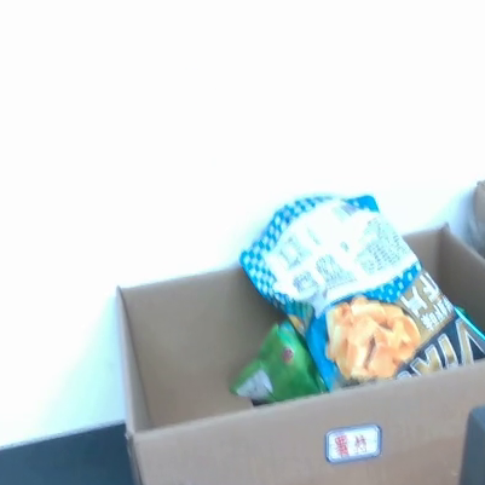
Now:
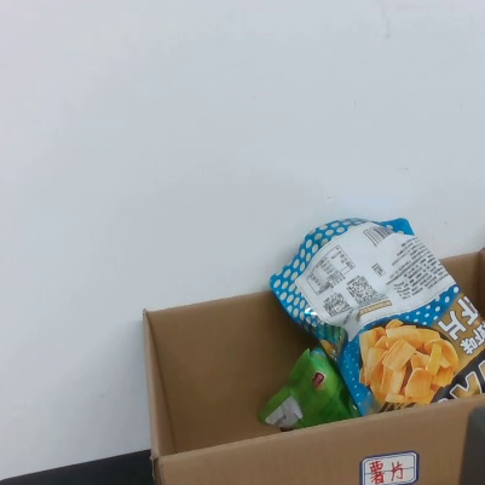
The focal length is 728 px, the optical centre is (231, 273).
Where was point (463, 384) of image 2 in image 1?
[423, 357]
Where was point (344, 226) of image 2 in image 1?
[312, 204]
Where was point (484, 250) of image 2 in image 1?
[446, 226]
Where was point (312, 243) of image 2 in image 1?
[281, 220]
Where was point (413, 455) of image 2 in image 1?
[375, 429]
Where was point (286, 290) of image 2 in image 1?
[255, 267]
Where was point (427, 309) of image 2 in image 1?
[390, 285]
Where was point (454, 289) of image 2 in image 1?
[416, 266]
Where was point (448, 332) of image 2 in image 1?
[410, 307]
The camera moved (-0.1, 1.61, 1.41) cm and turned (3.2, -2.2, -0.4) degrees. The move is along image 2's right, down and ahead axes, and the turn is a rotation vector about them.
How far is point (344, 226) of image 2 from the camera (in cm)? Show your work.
Match in image 1: (312, 204)
Lens distortion: small
Corrected for the turn = (312, 204) rotated by (-3.2, 2.2, 0.4) degrees = (340, 245)
Parallax in y = 245 − 226 = 19 px
Pixels from centre = 245 − 273 = -28 px
Depth = (focal length × move down − pixels from centre × move ahead) ÷ parallax = (728 × 1.61 − (-28) × 1.41) ÷ 19 = (1172.08 − (-39.48)) ÷ 19 = 1211.56 ÷ 19 = 63.8 cm
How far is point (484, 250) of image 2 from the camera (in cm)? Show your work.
Match in image 1: (446, 226)
Lens distortion: small
Corrected for the turn = (446, 226) rotated by (-3.2, 2.2, 0.4) degrees = (476, 268)
Parallax in y = 268 − 250 = 18 px
Pixels from centre = 268 − 273 = -5 px
Depth = (focal length × move down − pixels from centre × move ahead) ÷ parallax = (728 × 1.61 − (-5) × 1.41) ÷ 18 = (1172.08 − (-7.05)) ÷ 18 = 1179.13 ÷ 18 = 65.5 cm
